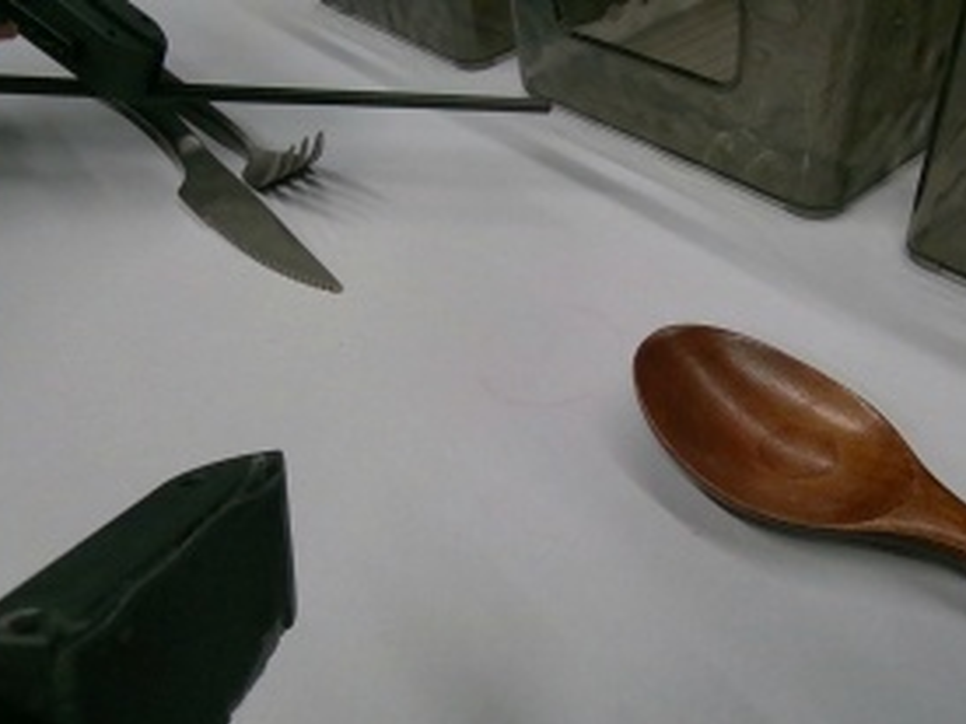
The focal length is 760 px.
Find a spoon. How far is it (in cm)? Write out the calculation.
Pixel: (789, 449)
Endpoints: (799, 529), (863, 401)
Apparent size = sqrt((863 - 799)^2 + (529 - 401)^2) = 143 px
Actual size ≈ 3.0 cm
Depth = focal length * actual size / apparent size = 760 * 3.0 / 143 = 15.9 cm
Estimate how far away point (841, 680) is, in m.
0.135
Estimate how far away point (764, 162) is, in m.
0.231
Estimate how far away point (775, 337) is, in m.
0.197
